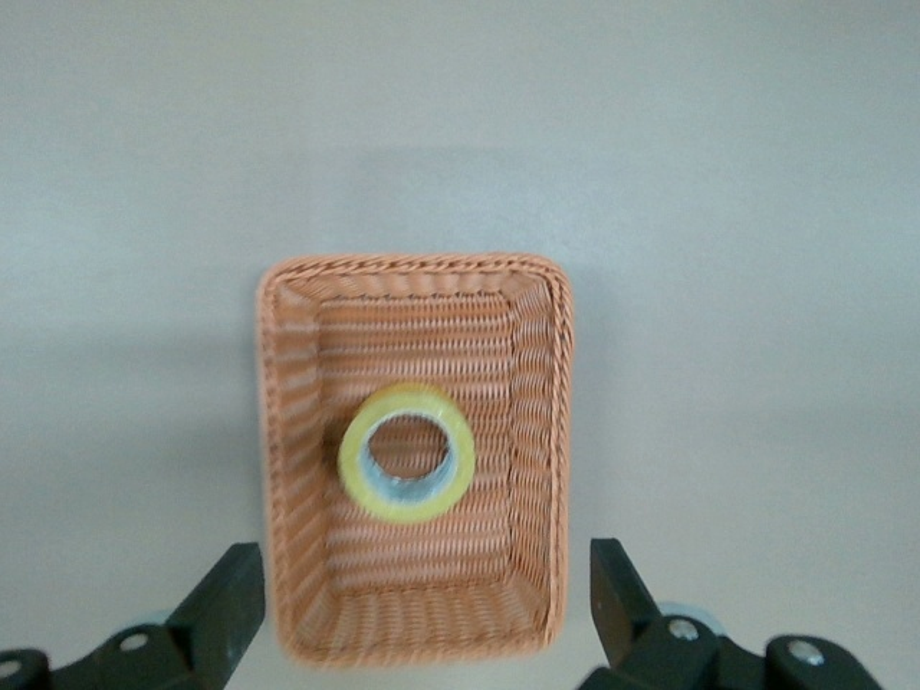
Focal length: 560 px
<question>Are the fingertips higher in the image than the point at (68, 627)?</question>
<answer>Yes.</answer>
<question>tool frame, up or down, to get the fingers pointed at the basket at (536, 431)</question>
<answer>Go down.</answer>
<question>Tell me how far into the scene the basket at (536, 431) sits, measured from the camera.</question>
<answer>Close to 47.0 centimeters.</answer>
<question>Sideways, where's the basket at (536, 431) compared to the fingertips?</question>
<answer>7.6 centimeters right, approximately.</answer>
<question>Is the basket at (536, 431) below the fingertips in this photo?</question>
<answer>No.</answer>
